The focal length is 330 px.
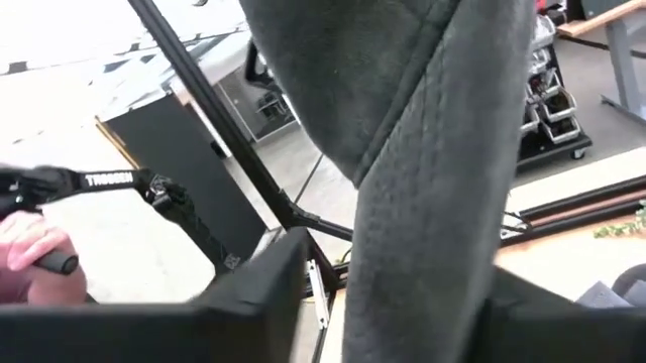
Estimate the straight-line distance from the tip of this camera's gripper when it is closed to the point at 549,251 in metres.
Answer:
0.639

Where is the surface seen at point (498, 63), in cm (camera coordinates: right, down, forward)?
(3.0, -2.1, 5.5)

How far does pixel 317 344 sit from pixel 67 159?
2221 mm

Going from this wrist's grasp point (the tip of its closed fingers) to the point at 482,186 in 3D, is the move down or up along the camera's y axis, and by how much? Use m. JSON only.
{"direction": "up", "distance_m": 0.018}

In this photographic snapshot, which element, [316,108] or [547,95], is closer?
[316,108]

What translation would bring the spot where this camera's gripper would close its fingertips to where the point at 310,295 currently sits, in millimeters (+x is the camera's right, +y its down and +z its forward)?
(-48, 278, 748)

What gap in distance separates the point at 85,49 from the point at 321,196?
8.822 feet

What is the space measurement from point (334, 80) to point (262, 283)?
0.150 ft

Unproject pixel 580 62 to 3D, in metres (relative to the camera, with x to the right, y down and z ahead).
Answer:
(2.651, -1.262, 3.320)

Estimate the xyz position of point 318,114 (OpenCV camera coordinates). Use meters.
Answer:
(-0.001, -0.016, 0.075)

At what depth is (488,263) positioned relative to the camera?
6.4 cm

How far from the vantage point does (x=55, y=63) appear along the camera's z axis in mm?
2632

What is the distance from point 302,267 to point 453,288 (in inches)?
1.77

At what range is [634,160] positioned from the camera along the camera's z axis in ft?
2.173

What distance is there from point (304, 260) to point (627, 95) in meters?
3.006

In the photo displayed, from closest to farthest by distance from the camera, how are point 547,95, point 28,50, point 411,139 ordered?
point 411,139
point 547,95
point 28,50

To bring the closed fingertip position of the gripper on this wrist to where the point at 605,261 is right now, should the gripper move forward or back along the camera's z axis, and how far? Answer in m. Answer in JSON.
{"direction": "forward", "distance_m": 0.414}

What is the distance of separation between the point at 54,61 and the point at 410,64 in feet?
11.549

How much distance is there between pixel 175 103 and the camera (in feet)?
10.188

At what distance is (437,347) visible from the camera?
67 mm

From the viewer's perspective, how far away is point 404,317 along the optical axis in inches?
2.64

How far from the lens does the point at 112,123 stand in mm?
2463

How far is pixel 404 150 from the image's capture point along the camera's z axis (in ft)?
0.206

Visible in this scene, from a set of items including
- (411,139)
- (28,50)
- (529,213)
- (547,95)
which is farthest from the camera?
(28,50)

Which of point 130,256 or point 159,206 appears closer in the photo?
point 159,206

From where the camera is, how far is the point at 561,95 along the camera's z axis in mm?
2067

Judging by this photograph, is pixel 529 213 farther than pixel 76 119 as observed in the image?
No
